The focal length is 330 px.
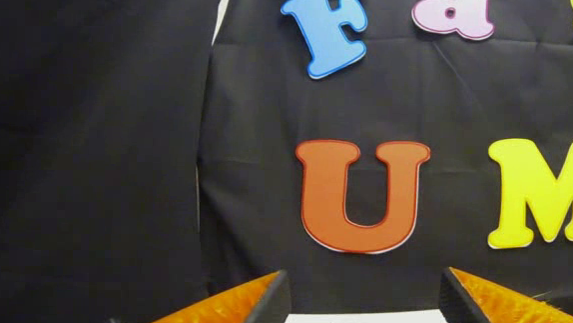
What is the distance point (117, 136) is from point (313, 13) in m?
0.66

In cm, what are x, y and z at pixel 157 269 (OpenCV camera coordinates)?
(-34.3, 30.4, 71.8)

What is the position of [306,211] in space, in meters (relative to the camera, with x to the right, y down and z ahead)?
(0.046, 0.137, 0.763)

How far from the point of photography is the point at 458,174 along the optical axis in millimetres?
646

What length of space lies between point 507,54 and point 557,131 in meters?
0.26

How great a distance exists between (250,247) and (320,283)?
7.93 inches

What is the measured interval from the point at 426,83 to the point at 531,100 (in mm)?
275

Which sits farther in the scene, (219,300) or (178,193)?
(178,193)

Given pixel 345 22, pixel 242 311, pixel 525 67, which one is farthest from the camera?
pixel 345 22

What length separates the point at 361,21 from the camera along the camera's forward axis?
31.00 inches

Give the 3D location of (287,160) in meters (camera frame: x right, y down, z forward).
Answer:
(0.003, -0.003, 0.810)

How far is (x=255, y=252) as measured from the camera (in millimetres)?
781

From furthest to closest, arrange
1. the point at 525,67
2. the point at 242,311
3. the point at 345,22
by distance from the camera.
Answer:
the point at 345,22
the point at 525,67
the point at 242,311

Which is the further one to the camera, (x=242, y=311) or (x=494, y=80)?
(x=494, y=80)

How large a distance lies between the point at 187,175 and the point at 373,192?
47.8cm

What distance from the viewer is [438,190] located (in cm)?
65.9

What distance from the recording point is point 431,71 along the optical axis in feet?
2.28

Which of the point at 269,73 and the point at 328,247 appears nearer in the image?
the point at 328,247

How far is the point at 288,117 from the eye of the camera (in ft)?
2.73

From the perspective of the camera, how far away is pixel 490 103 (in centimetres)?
63.2

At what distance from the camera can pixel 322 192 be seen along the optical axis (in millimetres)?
760

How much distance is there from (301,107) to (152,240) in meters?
0.55

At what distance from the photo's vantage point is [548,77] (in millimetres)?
564
